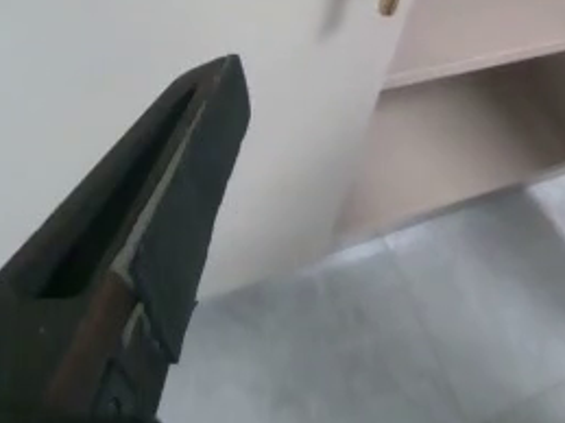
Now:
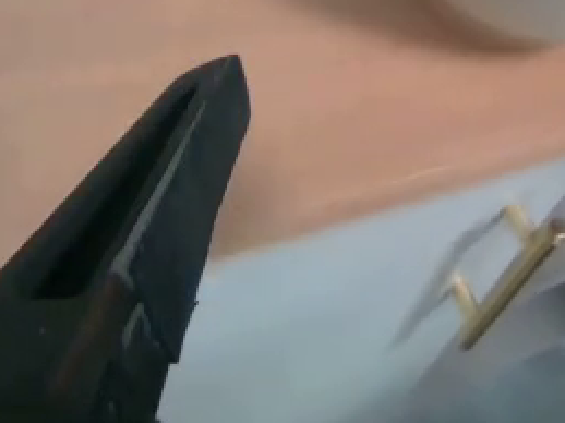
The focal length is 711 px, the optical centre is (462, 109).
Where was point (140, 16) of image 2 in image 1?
out of view
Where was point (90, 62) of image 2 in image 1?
out of view
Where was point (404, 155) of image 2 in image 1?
out of view
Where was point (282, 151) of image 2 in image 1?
out of view
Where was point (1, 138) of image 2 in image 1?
out of view
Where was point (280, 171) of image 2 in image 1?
out of view
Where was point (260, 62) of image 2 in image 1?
out of view
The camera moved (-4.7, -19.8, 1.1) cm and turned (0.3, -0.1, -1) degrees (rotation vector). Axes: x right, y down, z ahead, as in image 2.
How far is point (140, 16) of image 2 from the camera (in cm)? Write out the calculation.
In image 1: out of view, so can't triangulate
Depth ≈ 21.3 cm
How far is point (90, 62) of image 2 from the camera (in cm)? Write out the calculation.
In image 1: out of view, so can't triangulate
Depth ≈ 19.7 cm
